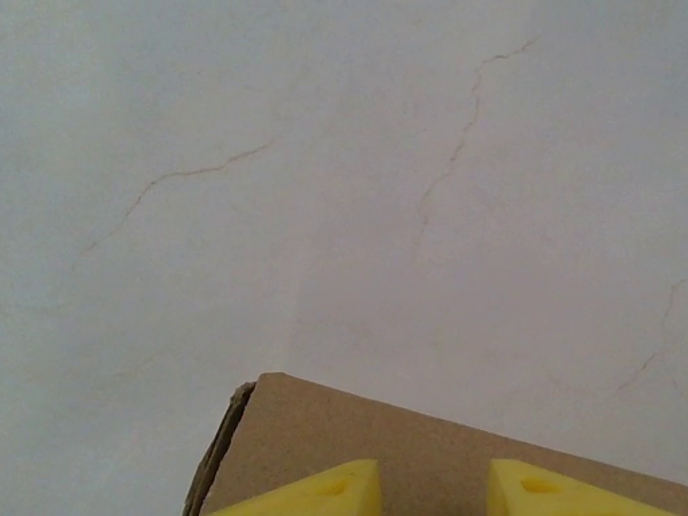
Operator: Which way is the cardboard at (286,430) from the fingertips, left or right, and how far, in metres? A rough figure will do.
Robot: left by 0.03 m
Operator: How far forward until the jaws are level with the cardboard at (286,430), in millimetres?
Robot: about 10 mm
